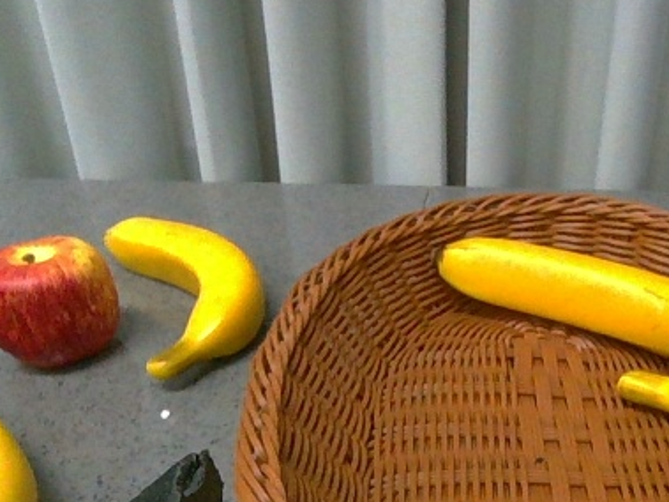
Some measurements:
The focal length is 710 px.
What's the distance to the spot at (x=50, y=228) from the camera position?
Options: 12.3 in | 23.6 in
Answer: 23.6 in
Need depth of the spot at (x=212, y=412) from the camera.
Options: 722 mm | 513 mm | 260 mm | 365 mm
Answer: 365 mm
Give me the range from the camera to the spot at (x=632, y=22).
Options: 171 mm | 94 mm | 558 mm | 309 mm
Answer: 558 mm
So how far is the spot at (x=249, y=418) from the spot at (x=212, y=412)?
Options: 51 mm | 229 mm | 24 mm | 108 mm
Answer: 108 mm
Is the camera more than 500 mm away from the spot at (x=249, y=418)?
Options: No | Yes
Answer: No
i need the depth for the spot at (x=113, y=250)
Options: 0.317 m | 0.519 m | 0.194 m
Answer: 0.519 m
